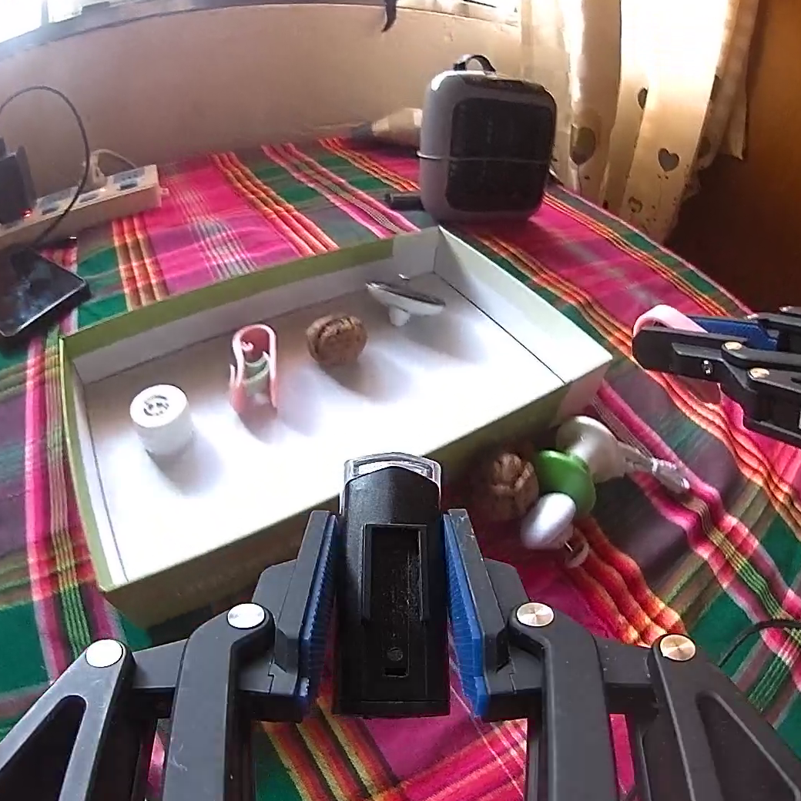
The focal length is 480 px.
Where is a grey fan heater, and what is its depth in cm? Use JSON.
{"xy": [488, 148], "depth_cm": 33.3}
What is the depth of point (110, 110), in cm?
40.9
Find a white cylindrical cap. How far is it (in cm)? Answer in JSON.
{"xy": [162, 419], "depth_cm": 18.8}
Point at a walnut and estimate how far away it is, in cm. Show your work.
Location: (336, 338)
Endpoints: (307, 347), (367, 335)
Size in the image = √((367 − 307)² + (347 − 335)²) = 61 px
Actual size ≈ 3.1 cm
Depth = focal length × actual size / size in the image = 480 × 3.1 / 61 = 24.4 cm
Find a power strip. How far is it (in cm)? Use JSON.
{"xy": [57, 213], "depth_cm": 33.4}
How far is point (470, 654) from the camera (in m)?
0.072
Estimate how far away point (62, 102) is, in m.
0.367
